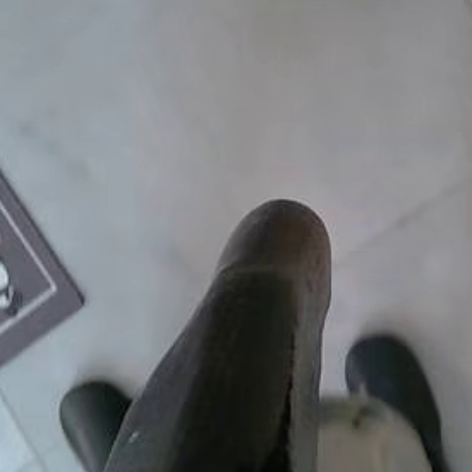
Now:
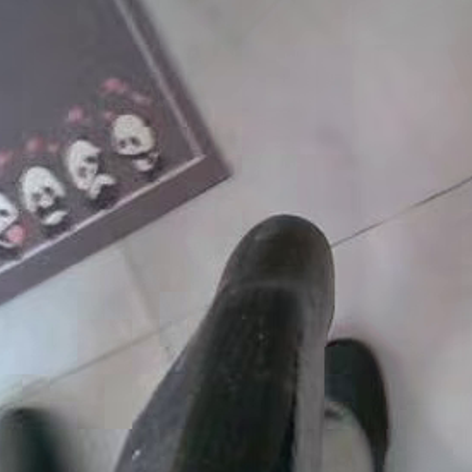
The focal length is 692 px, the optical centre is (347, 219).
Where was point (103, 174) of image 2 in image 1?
out of view
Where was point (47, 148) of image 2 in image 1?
out of view
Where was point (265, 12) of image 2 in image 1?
[99, 140]
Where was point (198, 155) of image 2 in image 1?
[51, 287]
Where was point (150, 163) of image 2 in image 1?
[7, 300]
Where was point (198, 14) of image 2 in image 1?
[36, 149]
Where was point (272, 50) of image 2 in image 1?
[110, 176]
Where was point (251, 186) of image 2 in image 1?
[105, 310]
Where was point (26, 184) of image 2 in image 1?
out of view
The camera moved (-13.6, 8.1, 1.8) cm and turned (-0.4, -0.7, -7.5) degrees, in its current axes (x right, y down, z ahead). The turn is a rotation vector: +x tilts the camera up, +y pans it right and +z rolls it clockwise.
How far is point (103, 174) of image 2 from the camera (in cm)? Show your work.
Same point in image 1: out of view, so can't triangulate
Depth by eye ≈ 64.1 cm
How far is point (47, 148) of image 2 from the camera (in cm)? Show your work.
Same point in image 1: out of view, so can't triangulate
Depth by eye ≈ 64.8 cm
